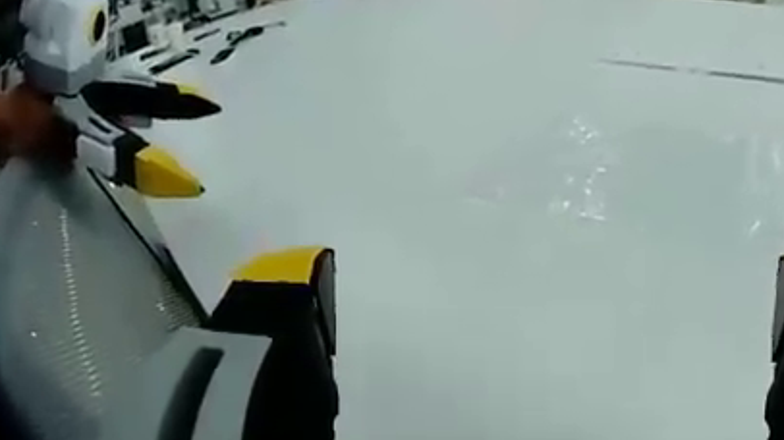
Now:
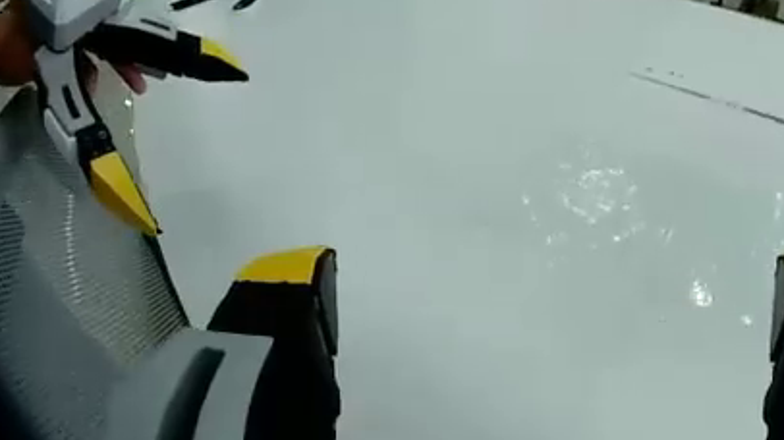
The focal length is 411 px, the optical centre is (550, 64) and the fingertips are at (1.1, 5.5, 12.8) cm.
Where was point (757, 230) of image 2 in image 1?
[742, 176]
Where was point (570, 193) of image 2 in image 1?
[557, 174]
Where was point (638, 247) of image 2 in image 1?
[630, 216]
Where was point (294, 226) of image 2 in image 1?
[296, 238]
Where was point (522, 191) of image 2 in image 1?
[513, 178]
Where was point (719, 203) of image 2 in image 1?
[701, 159]
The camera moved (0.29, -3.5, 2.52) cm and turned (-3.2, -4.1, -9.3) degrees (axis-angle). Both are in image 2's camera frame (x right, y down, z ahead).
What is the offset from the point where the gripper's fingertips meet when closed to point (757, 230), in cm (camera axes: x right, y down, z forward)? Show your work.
In image 1: (742, 176)
Lens distortion: too large to triangulate
Estimated depth ≈ 30.0 cm
Right of the camera ≈ 17.8 cm
Down from the camera ≈ 14.3 cm
Offset = (right, down, depth) - fingertips = (17.8, 14.3, 30.0) - (1.1, 5.5, 12.8) = (16.7, 8.8, 17.2) cm
Between the fingers? no
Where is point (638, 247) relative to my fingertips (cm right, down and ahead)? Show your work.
In image 1: (630, 216)
Lens distortion: too large to triangulate
Estimated depth ≈ 28.3 cm
Right of the camera ≈ 6.6 cm
Down from the camera ≈ 13.9 cm
Offset = (right, down, depth) - fingertips = (6.6, 13.9, 28.3) - (1.1, 5.5, 12.8) = (5.5, 8.4, 15.5) cm
Between the fingers? no
